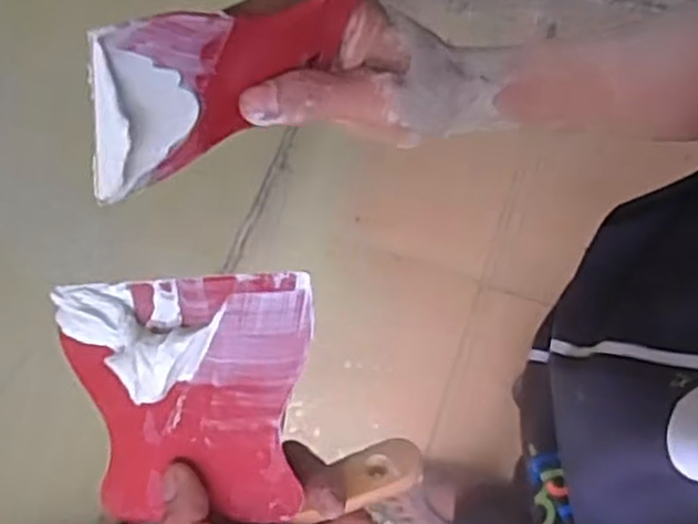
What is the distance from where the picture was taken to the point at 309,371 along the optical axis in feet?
4.803

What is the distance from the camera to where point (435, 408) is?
4.826ft

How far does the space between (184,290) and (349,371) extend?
1.115 m

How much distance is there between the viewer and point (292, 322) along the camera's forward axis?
0.365 meters

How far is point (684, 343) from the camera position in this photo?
0.360 meters

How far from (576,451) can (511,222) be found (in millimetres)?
1179

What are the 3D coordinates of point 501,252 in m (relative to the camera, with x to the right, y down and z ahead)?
(0.289, -0.018, 1.543)

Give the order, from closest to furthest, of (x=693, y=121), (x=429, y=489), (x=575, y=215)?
(x=693, y=121) < (x=429, y=489) < (x=575, y=215)

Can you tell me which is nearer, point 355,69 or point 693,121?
point 355,69

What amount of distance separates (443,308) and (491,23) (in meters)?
0.591

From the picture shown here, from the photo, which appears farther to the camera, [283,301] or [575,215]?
[575,215]

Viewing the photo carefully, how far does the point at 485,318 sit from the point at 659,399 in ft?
3.898

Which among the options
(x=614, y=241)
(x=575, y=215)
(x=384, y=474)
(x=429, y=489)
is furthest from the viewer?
(x=575, y=215)

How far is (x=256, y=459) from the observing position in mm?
377

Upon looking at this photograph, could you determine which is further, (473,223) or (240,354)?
(473,223)

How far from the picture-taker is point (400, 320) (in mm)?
1542

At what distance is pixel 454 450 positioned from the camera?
1441 mm

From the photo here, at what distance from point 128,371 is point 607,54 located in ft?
0.915

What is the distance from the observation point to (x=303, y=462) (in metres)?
0.399

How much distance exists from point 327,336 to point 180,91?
1.192 meters

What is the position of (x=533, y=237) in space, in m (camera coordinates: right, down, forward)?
(0.352, -0.047, 1.551)

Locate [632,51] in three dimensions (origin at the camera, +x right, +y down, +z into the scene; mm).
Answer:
(147, -109, 415)

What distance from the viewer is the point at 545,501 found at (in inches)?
18.80
